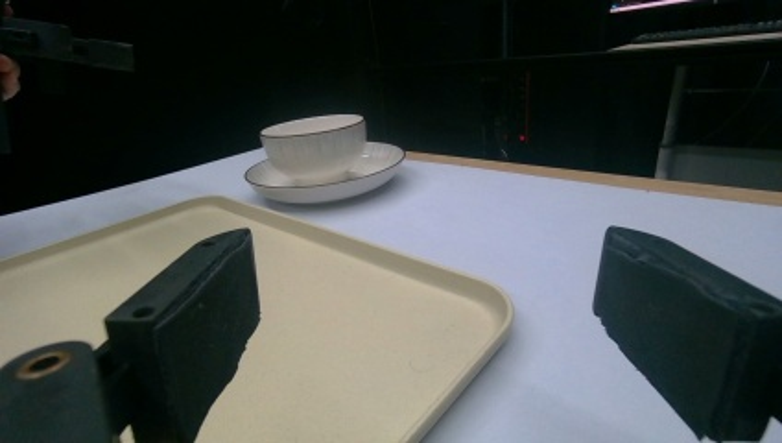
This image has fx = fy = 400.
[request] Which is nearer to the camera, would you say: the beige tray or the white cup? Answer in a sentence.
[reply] The beige tray is nearer.
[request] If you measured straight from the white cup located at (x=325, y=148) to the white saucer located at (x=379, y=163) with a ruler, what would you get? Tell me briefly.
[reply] ~9.9 centimetres
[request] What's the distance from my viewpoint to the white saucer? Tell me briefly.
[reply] Depth: 48.8 centimetres.
